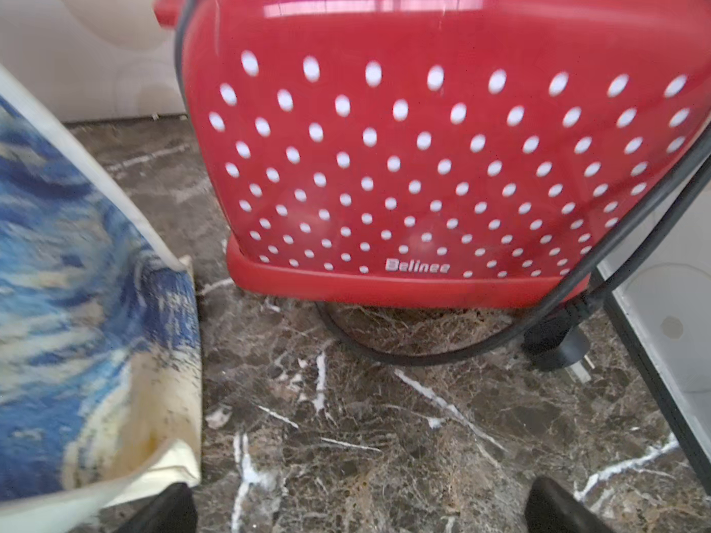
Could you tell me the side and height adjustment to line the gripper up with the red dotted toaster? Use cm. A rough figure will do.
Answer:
I'd say 3 centimetres to the right and 8 centimetres up.
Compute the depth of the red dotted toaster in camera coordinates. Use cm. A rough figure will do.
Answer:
I'd say 15 centimetres.
